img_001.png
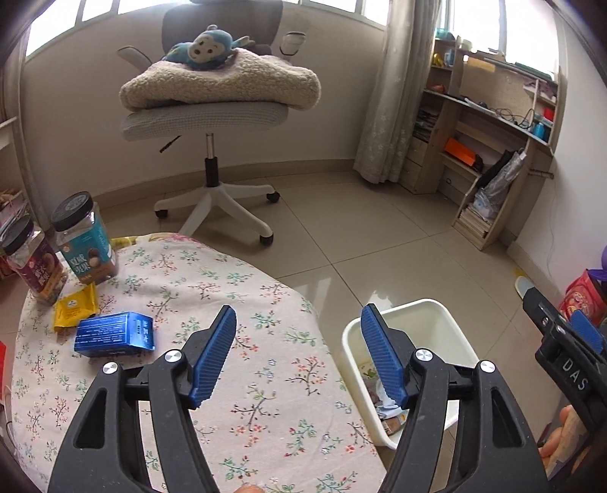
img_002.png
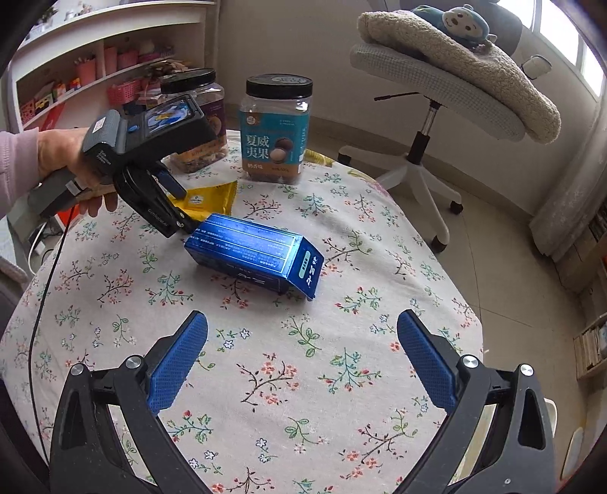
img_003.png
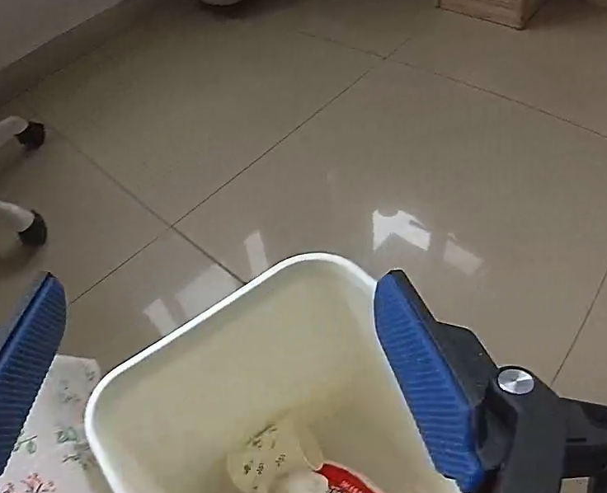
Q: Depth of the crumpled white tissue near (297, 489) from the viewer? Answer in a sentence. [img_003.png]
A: The camera is 44.3 cm from the crumpled white tissue near (297, 489).
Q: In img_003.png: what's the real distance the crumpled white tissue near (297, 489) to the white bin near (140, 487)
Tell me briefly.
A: approx 18.3 cm
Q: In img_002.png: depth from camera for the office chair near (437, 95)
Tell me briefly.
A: About 36.5 cm.
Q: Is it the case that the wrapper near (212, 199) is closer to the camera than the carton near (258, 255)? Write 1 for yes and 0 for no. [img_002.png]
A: 0
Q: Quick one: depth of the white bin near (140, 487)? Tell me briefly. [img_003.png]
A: About 30.6 cm.
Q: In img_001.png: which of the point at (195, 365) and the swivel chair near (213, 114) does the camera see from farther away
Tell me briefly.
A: the swivel chair near (213, 114)
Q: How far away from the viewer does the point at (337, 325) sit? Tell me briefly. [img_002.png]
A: Looks like 22.1 cm.
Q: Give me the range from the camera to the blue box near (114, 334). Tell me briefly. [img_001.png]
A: 23.1 cm or so.
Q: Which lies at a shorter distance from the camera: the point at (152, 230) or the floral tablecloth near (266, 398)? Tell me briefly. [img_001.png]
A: The floral tablecloth near (266, 398), by the look of it.
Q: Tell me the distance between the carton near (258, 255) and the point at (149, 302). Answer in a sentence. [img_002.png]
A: I get 13.3 cm.
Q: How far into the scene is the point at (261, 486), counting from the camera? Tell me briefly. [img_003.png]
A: 45.8 cm from the camera.
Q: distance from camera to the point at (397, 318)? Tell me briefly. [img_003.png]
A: Maybe 10.8 cm.
